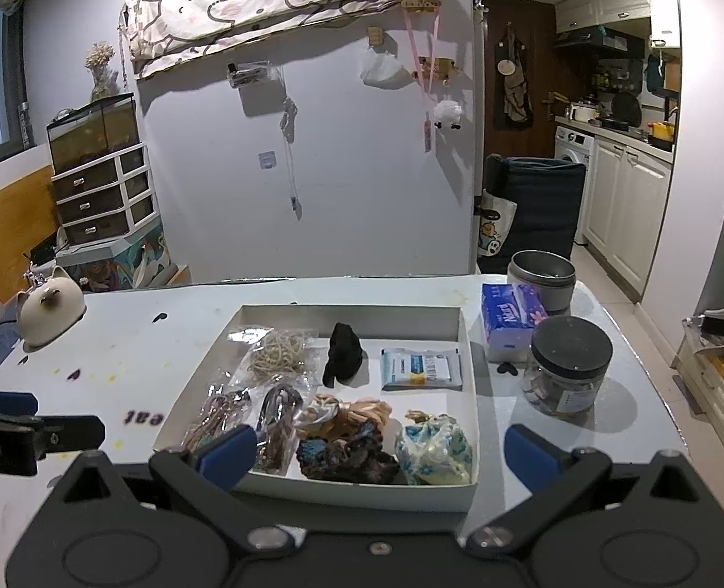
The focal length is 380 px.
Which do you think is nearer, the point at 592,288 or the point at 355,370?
the point at 355,370

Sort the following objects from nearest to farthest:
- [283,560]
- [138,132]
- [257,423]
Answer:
[283,560], [257,423], [138,132]

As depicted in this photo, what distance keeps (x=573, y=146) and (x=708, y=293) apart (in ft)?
5.331

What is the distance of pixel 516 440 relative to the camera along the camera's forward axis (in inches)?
4.55

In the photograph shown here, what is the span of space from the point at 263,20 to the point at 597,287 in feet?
7.096

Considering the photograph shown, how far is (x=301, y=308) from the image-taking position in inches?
21.03

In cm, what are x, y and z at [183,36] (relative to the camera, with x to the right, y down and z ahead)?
(-57.8, -83.9, 92.8)

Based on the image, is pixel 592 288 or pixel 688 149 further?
pixel 592 288

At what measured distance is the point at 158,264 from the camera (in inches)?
51.52

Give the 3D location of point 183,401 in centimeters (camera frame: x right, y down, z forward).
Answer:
(-20.5, 11.8, 39.2)

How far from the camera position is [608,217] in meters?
2.035

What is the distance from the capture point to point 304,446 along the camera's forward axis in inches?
12.71

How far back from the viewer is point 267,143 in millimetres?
1164

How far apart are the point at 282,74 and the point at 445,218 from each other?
2.345 ft

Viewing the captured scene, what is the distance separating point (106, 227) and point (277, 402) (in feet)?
3.589

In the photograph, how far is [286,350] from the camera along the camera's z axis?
1.561 ft

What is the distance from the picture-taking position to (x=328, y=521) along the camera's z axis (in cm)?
30.2

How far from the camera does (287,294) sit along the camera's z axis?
0.662 m

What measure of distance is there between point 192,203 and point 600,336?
1.330 metres

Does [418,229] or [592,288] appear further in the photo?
[592,288]

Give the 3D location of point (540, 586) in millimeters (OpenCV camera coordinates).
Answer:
(24, 40, 37)

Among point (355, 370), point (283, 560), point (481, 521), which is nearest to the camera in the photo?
point (283, 560)

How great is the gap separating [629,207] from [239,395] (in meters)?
2.210
